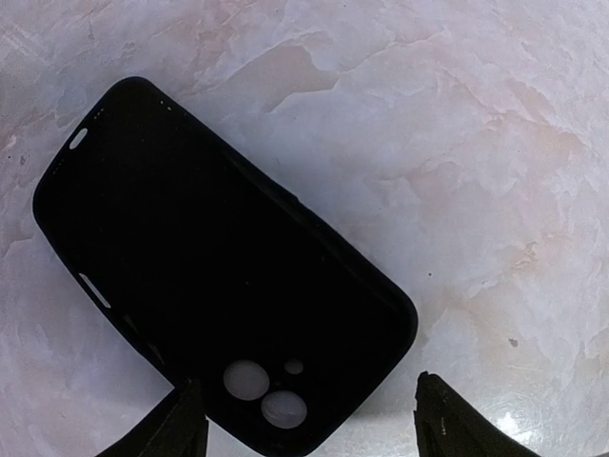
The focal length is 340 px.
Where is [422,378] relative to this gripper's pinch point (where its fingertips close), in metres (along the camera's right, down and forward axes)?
(0.035, -0.004, -0.001)

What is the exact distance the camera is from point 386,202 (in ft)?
0.390

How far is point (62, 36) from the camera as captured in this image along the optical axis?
0.439 ft

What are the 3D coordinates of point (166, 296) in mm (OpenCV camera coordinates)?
(-50, 24, 112)

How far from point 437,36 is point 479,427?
0.485 ft

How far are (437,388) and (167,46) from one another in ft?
0.552

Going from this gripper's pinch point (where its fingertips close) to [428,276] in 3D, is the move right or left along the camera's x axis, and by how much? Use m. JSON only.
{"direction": "right", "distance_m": 0.043}

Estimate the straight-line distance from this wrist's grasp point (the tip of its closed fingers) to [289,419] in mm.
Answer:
25

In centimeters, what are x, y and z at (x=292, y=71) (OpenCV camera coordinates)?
(-0.5, -6.3, 12.5)

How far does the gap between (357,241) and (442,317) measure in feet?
0.141

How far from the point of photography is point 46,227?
113 mm

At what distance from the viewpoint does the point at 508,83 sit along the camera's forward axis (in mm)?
123

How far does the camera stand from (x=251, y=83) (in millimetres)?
125

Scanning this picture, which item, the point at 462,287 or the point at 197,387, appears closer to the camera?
the point at 197,387

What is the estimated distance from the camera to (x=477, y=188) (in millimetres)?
118

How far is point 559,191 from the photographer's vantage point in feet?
0.384

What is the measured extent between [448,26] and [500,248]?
102 millimetres

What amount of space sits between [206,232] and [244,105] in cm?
5.2

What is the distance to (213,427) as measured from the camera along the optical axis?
0.112 meters

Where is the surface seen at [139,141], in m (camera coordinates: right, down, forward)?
(-0.064, -0.034, 0.116)

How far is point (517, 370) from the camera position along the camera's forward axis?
11.0 cm

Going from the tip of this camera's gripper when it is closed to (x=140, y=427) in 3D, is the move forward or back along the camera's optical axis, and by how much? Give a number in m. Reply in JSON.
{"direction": "back", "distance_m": 0.031}

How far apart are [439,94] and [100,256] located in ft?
0.490
